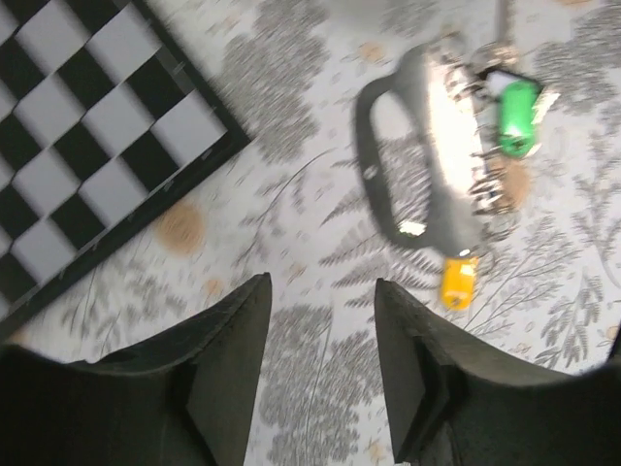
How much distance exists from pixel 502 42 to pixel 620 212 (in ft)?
0.477

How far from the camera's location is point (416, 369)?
82 mm

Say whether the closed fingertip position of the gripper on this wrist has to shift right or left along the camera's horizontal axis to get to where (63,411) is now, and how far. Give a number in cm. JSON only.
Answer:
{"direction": "left", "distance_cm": 2.8}

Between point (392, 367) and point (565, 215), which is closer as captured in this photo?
point (392, 367)

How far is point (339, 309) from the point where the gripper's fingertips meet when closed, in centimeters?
17.2

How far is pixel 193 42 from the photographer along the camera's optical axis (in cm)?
30.2

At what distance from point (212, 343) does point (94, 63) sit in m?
0.279

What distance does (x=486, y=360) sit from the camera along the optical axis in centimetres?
7.5

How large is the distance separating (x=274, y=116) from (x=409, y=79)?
0.100m

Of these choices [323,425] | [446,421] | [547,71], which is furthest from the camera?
[323,425]

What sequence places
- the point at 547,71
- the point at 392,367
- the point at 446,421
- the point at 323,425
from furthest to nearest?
the point at 323,425 → the point at 547,71 → the point at 392,367 → the point at 446,421

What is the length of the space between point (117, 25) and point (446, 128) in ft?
0.775

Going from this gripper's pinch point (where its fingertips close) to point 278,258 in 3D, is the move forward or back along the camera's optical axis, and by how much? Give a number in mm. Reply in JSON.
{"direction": "forward", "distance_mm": 167}

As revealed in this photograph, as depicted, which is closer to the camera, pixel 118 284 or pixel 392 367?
pixel 392 367

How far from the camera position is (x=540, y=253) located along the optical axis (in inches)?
11.59

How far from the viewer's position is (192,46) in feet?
0.993

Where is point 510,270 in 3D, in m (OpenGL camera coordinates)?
(0.146, -0.027, -0.298)

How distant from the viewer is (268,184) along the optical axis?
0.309m

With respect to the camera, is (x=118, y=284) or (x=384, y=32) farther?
(x=118, y=284)

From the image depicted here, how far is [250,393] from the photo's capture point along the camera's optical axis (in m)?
0.124

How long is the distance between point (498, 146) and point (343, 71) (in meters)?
0.121

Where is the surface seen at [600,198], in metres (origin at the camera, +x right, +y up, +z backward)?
(0.205, 0.024, -0.285)

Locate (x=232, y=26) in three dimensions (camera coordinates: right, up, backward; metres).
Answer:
(-0.055, 0.146, -0.298)

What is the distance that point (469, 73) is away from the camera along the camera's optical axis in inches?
11.21

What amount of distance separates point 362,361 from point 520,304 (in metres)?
0.125

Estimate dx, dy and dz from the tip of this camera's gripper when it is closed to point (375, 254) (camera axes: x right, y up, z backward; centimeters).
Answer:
(4.5, 0.4, -15.8)

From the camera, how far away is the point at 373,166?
11.80 inches
